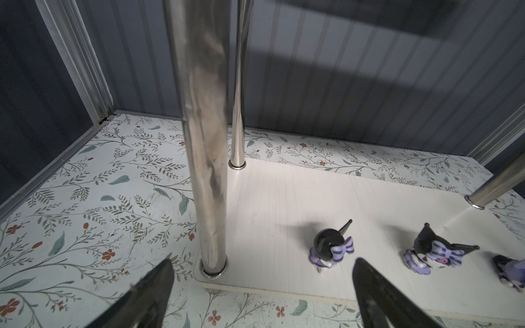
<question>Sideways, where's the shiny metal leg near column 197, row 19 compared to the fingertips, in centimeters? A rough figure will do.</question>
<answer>The off-center distance of the shiny metal leg near column 197, row 19 from the gripper centerline is 2 centimeters to the left.</answer>
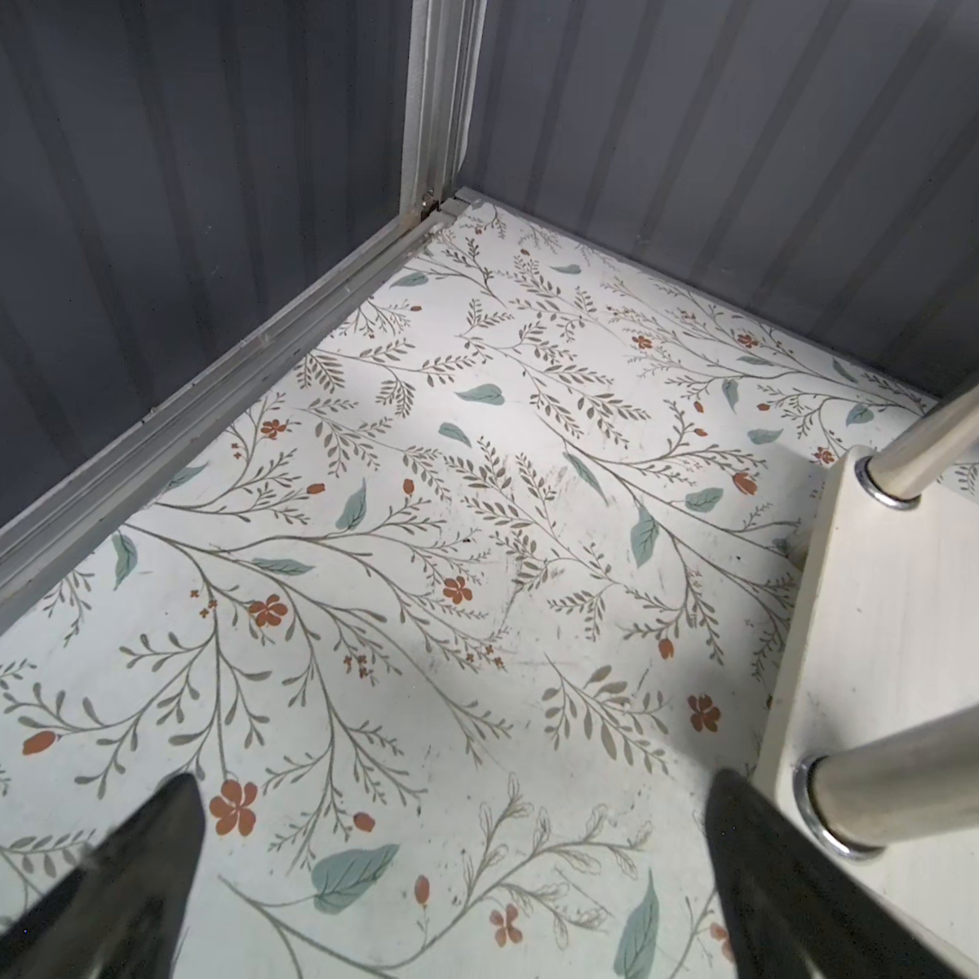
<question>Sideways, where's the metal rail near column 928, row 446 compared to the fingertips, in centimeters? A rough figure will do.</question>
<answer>The off-center distance of the metal rail near column 928, row 446 from the gripper centerline is 21 centimeters to the right.</answer>
